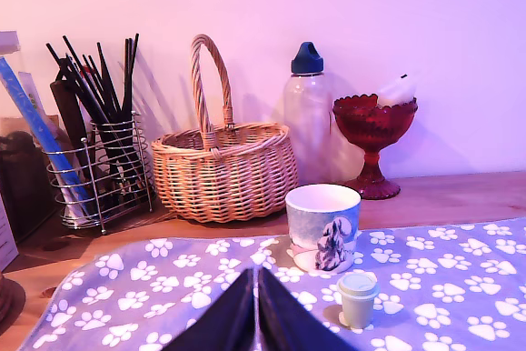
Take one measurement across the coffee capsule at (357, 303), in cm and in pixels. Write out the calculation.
Real size ≈ 4.8 cm
Edges: (357, 273), (357, 328)
Size in the image = 328 − 273 = 55 px
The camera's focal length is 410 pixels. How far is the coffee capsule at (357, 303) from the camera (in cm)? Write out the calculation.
Distance = focal length × real size / size in the image = 410 × 4.8 / 55 = 35.8 cm
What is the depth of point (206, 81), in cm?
69.3
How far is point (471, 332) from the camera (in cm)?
34.4
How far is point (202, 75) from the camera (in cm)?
68.9
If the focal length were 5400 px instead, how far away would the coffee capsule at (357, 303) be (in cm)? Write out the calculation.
Distance = focal length × real size / size in the image = 5400 × 4.8 / 55 = 471.3 cm
